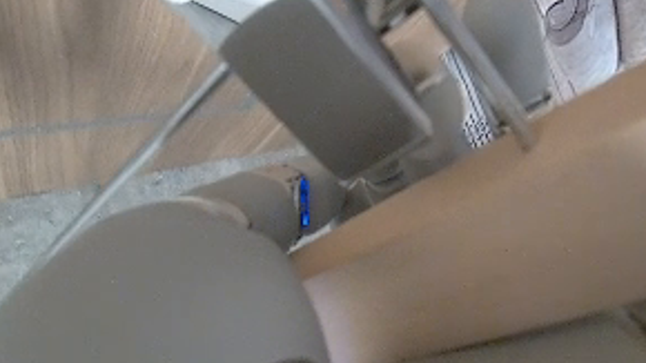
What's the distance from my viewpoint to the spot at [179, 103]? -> about 0.578 meters
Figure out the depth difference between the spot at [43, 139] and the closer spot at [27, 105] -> about 0.081 meters
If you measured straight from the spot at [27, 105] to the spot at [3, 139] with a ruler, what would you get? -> about 0.077 meters
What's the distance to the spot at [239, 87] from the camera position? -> about 0.582 meters
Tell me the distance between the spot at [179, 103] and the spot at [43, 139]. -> about 0.139 meters
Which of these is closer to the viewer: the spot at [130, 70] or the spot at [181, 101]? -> the spot at [130, 70]
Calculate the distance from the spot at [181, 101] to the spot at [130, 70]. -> about 0.096 meters
